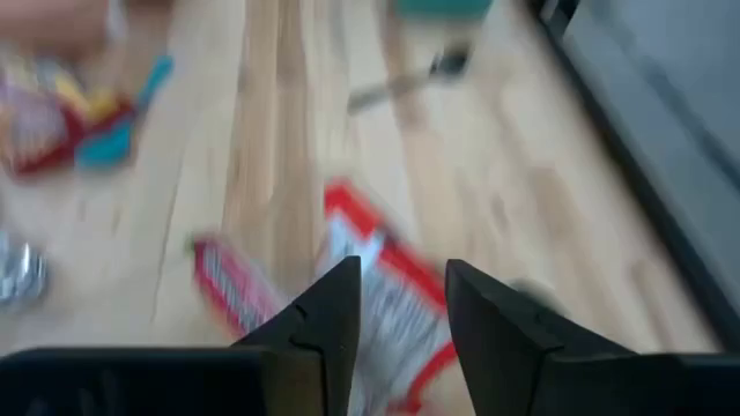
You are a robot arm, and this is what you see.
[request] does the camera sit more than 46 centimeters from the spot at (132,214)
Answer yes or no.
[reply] No.
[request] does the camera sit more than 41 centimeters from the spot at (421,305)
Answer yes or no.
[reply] No.
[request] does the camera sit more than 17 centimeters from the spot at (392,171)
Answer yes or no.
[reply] Yes.
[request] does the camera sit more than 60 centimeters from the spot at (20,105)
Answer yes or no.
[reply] No.
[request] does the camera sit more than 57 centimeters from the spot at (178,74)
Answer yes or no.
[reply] No.
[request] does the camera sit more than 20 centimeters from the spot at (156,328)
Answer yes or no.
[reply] Yes.
